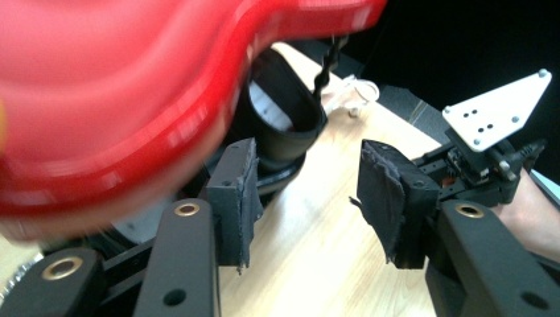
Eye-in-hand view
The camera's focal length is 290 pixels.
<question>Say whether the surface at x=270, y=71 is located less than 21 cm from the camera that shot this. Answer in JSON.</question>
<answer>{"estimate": false}</answer>
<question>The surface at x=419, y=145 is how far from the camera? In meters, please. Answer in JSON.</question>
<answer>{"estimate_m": 0.564}</answer>
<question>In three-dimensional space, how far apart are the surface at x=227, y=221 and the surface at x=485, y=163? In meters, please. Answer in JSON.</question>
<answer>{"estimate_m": 0.263}</answer>
